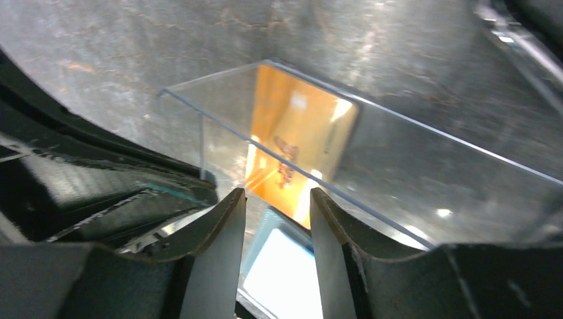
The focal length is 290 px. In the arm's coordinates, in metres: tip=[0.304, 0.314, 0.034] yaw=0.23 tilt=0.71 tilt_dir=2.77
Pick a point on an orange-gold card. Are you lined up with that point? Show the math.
Orange-gold card: pixel (303, 119)
Going straight down, the gripper lands at: (299, 176)
Gap right in the image ≈ 0.000 m
Gap up in the image ≈ 0.034 m
Image right, in the arm's axes = (cos(yaw), sin(yaw)) = (cos(0.23), sin(0.23)) = (0.974, 0.228)
Image up, in the arm's axes = (-sin(yaw), cos(yaw)) = (-0.228, 0.974)
Move = gap right × image right + gap up × image up = 0.000 × (0.974, 0.228) + 0.034 × (-0.228, 0.974) = (-0.008, 0.033) m
Goal = tip + move = (0.304, 0.314) + (-0.008, 0.033) = (0.296, 0.347) m
Length of the move = √((-0.008)² + 0.033²) = 0.034 m
Lined up (within 0.02 m)? 0.034 ≥ 0.02, so no
